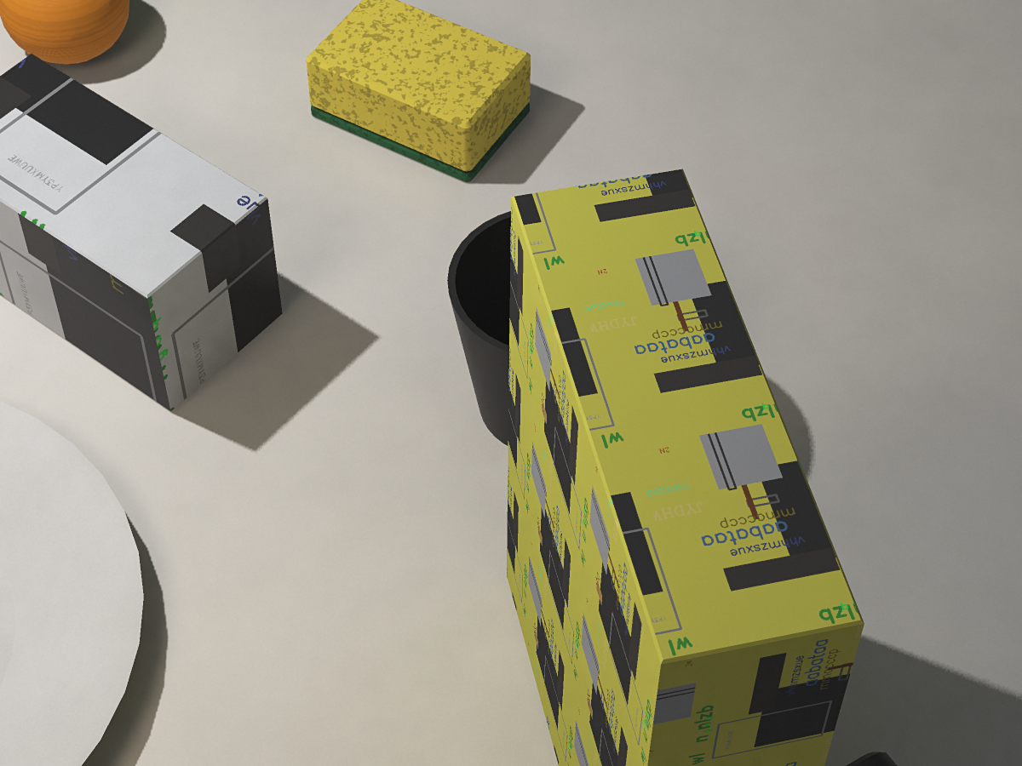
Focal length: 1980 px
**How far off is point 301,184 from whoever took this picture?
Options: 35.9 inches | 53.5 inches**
35.9 inches

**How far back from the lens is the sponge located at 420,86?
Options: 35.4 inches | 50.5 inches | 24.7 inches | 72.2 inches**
35.4 inches

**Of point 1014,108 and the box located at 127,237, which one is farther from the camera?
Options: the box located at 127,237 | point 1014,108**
point 1014,108

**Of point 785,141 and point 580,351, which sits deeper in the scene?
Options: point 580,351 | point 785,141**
point 785,141

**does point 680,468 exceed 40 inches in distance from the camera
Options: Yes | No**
No

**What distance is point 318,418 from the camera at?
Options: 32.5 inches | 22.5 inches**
32.5 inches

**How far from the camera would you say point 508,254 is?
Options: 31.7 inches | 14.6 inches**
31.7 inches

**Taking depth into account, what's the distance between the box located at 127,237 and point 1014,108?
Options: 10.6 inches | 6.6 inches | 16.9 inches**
16.9 inches

